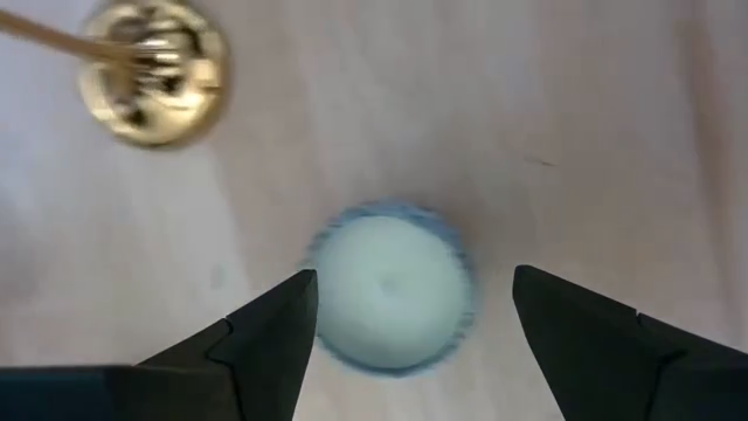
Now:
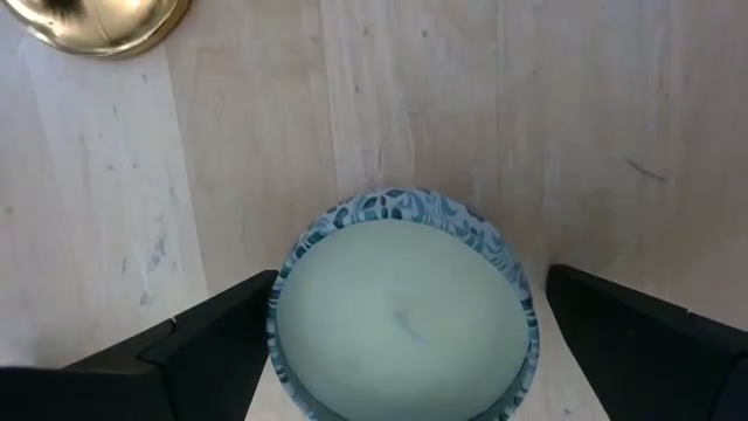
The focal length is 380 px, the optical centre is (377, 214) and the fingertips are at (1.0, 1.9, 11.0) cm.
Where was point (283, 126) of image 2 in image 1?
[290, 174]
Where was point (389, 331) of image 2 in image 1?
[375, 296]
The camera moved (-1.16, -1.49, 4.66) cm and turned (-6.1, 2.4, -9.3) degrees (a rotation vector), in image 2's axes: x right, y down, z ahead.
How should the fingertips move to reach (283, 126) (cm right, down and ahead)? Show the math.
Match in image 1: (290, 174)
Lens distortion: small
With the camera's turn undone = (290, 174) rotated by (6.1, -2.4, 9.3) degrees = (282, 117)
Disparity in y = 117 − 126 = -9 px, too small to triangulate
Depth ≈ 11.1 cm
Right of the camera = (x − centre x) × depth / focal length = (283 − 377) × 11.1 / 380 = -2.7 cm
Down from the camera = (y − centre y) × depth / focal length = (126 − 214) × 11.1 / 380 = -2.6 cm
Offset = (right, down, depth) − fingertips = (-2.7, -2.6, 11.1) − (1.0, 1.9, 11.0) = (-3.7, -4.5, 0.1) cm
Is that point where the fingertips would close? no
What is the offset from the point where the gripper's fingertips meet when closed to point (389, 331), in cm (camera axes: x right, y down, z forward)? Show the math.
Match in image 1: (375, 296)
Lens distortion: small
With the camera's turn undone = (375, 296) rotated by (6.1, -2.4, 9.3) degrees = (350, 252)
Disparity in y = 252 − 331 = -79 px
Pixels from centre = 252 − 214 = 38 px
Depth = (focal length × move down − pixels from centre × move ahead) / disparity = (380 × (-1.49) − 38 × 4.66) / (-79) = (-566.2 − 177.08) / (-79) = -743.28 / (-79) = 9.4 cm
Right of the camera = (x − centre x) × depth / focal length = (389 − 377) × 9.4 / 380 = 0.3 cm
Down from the camera = (y − centre y) × depth / focal length = (331 − 214) × 9.4 / 380 = 2.9 cm
Offset = (right, down, depth) − fingertips = (0.3, 2.9, 9.4) − (1.0, 1.9, 11.0) = (-0.7, 1.0, -1.6) cm
Is that point where the fingertips would close? yes
